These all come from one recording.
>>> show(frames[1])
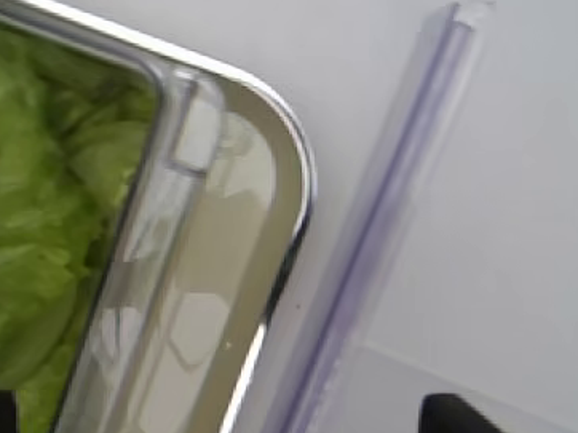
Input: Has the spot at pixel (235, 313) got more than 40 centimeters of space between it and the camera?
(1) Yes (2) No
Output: 2
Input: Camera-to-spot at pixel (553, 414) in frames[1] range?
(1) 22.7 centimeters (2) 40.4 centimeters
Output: 1
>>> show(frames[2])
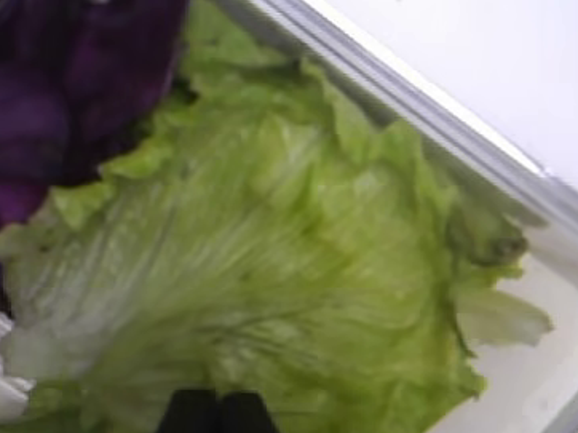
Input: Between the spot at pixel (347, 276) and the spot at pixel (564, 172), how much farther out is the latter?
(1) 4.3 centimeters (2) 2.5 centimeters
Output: 1
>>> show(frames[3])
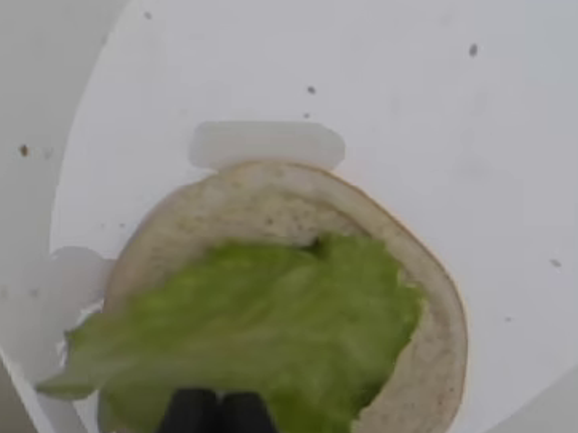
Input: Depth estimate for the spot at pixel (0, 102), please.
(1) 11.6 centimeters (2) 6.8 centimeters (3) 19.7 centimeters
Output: 3
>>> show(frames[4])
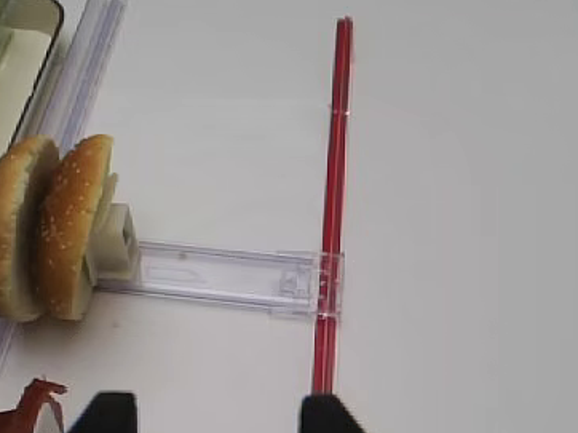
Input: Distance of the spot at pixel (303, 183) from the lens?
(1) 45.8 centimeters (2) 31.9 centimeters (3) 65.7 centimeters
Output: 1
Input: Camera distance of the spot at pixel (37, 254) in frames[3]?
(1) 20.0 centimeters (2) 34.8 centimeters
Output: 1
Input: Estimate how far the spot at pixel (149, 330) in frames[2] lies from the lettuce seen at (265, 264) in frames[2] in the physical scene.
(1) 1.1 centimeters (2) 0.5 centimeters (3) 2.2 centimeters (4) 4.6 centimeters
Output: 3
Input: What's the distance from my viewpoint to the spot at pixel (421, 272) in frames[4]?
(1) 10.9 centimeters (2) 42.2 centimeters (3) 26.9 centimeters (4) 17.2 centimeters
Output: 2
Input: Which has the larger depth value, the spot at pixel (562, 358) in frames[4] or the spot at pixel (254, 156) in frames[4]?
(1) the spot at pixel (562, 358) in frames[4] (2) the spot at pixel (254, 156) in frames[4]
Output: 2
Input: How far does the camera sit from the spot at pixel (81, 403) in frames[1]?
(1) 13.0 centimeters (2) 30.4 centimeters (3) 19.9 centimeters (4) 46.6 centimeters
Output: 3
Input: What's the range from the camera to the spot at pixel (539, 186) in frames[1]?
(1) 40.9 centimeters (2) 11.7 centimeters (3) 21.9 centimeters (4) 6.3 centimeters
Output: 3
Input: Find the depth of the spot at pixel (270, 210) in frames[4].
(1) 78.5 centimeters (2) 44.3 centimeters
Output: 2
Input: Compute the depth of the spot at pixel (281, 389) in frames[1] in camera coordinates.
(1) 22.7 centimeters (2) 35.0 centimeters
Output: 1
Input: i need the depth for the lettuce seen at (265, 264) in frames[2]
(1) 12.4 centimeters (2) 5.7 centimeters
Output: 1
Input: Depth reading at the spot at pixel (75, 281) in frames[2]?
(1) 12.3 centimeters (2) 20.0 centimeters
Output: 1
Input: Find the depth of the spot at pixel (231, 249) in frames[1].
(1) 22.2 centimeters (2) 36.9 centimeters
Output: 1
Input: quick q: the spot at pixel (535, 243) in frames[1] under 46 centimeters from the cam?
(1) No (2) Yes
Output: 2
